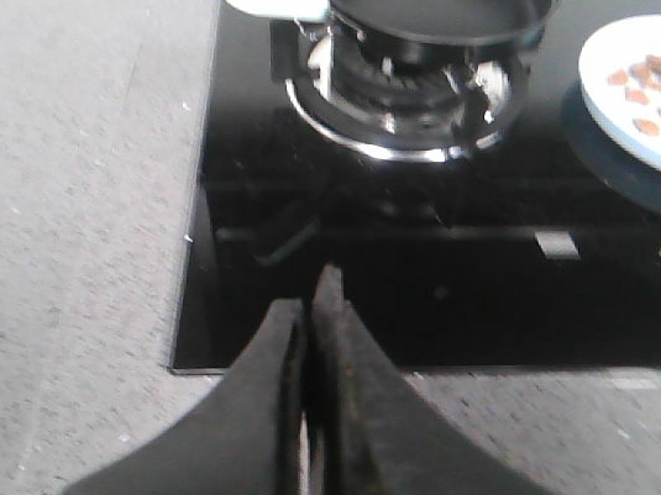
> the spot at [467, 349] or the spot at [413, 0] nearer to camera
The spot at [467, 349]
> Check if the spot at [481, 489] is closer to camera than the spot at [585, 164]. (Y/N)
Y
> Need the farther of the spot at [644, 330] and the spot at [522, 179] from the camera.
The spot at [522, 179]
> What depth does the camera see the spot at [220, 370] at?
Around 314 mm
